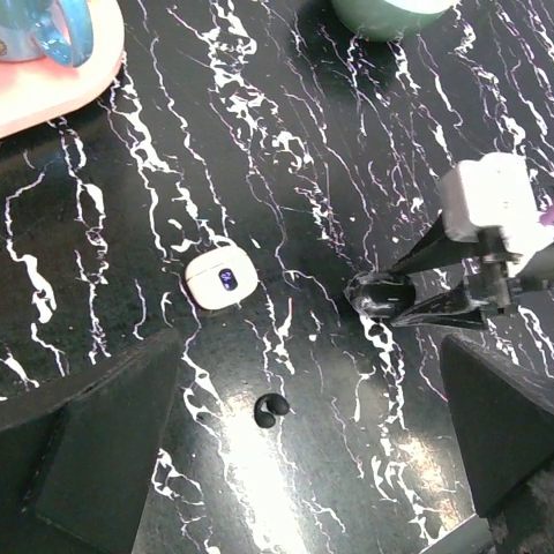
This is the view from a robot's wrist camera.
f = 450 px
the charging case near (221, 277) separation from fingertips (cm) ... 21.3
